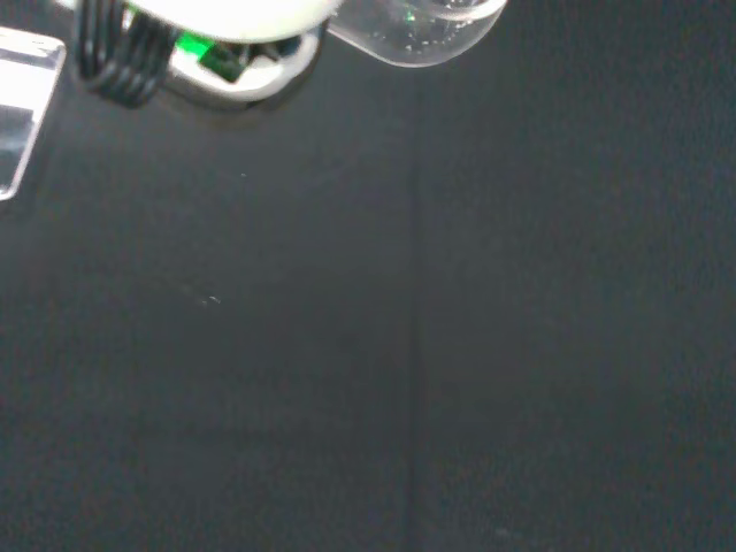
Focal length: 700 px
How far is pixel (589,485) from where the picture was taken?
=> 333 mm
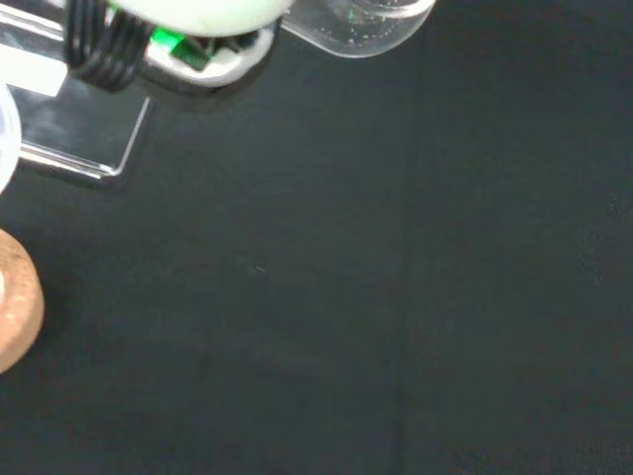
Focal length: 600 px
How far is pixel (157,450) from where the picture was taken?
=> 321 mm
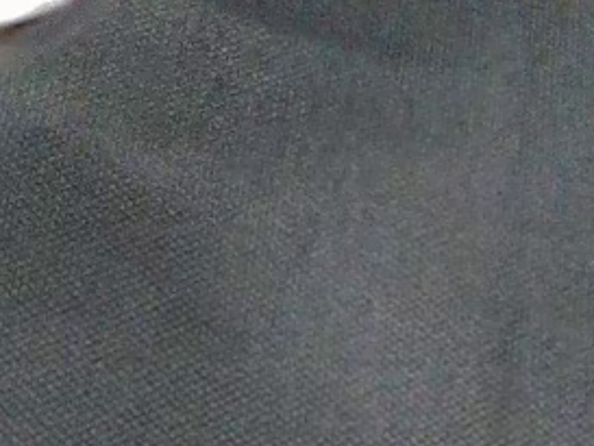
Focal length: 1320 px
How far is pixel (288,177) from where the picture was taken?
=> 147 mm
